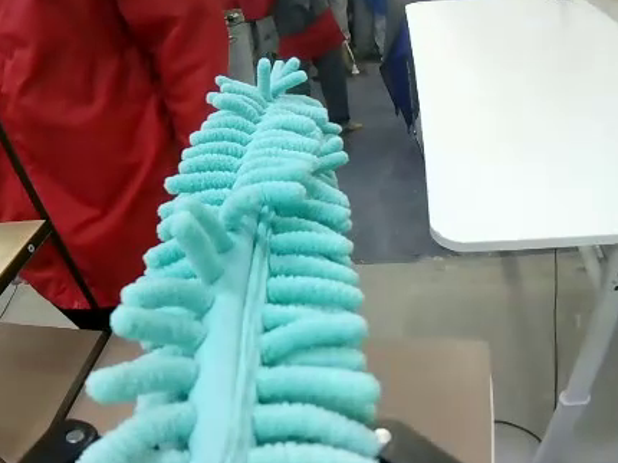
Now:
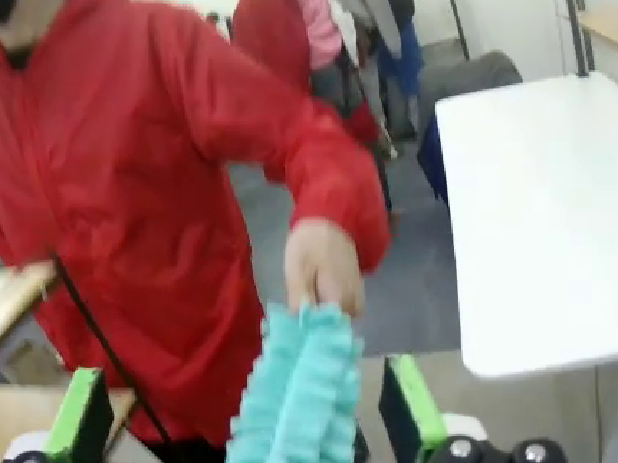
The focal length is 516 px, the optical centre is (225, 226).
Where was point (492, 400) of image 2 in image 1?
[442, 318]
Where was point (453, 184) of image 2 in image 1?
[421, 69]
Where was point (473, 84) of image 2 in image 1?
[444, 1]
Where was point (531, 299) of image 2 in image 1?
[507, 174]
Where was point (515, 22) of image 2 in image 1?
out of view
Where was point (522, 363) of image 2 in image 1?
[499, 233]
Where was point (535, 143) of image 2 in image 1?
[510, 42]
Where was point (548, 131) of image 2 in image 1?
[524, 35]
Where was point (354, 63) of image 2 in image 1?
out of view
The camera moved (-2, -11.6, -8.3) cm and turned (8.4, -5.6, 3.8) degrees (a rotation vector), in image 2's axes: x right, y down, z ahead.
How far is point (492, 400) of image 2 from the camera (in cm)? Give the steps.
In image 1: (442, 318)
Lens distortion: too large to triangulate
Estimated depth ≈ 145.4 cm
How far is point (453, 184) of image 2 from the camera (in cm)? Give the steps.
In image 1: (421, 69)
Lens distortion: too large to triangulate
Estimated depth ≈ 104.3 cm
